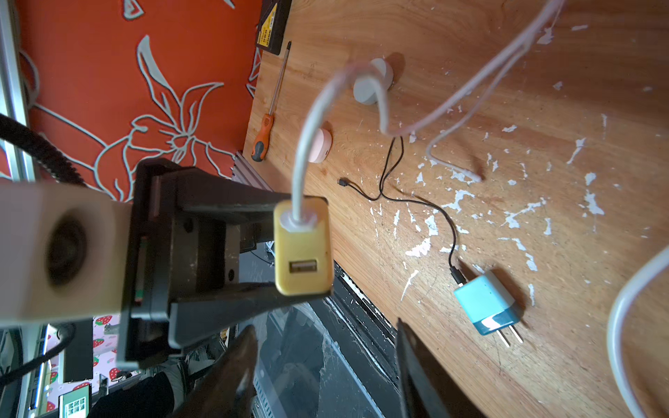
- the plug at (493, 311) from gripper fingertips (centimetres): 21
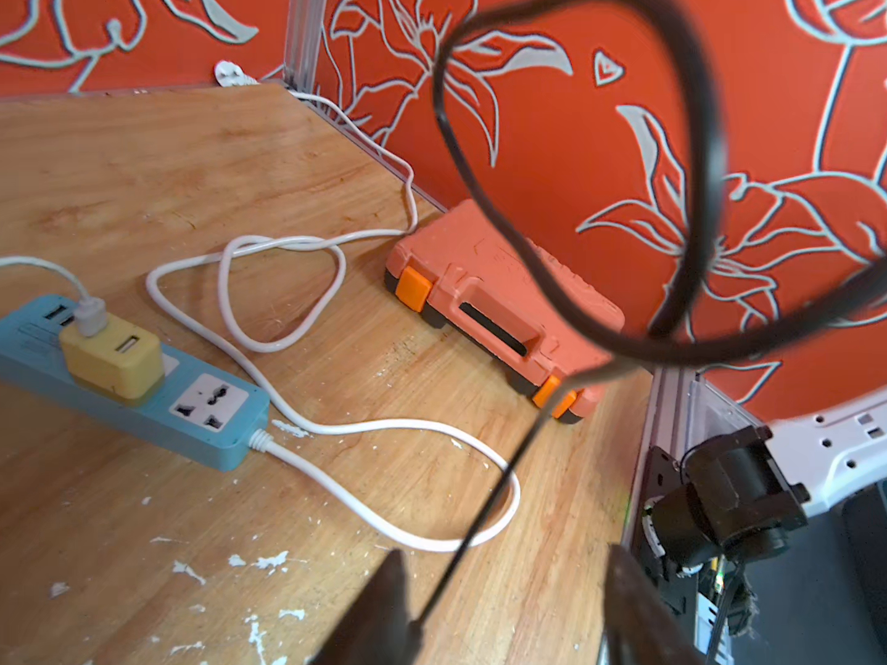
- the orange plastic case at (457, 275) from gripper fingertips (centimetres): 38
